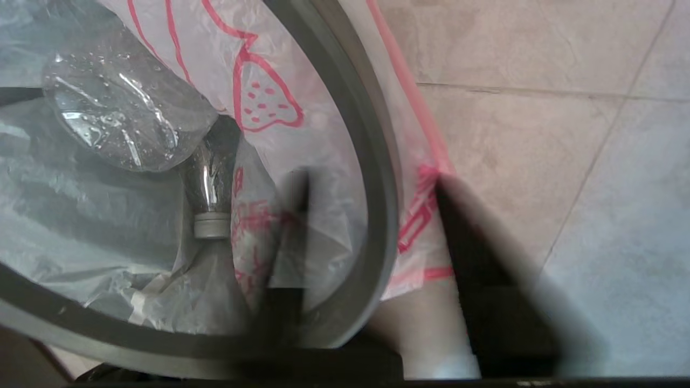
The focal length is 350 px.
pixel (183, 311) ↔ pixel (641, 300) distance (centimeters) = 63.0
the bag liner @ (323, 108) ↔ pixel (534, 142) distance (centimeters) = 36.7
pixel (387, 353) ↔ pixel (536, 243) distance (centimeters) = 29.6
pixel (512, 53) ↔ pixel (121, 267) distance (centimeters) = 38.4
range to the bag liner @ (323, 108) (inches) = 4.2
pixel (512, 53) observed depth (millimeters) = 345
